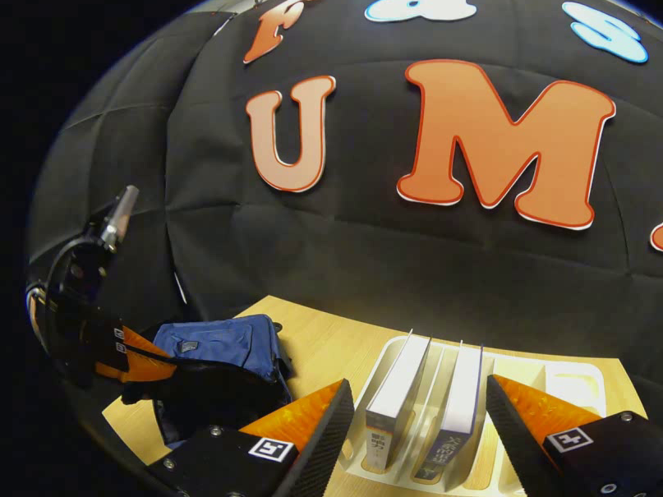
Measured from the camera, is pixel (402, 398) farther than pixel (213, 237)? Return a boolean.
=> False
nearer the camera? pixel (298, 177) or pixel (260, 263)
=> pixel (298, 177)
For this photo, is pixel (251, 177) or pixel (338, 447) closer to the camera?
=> pixel (338, 447)
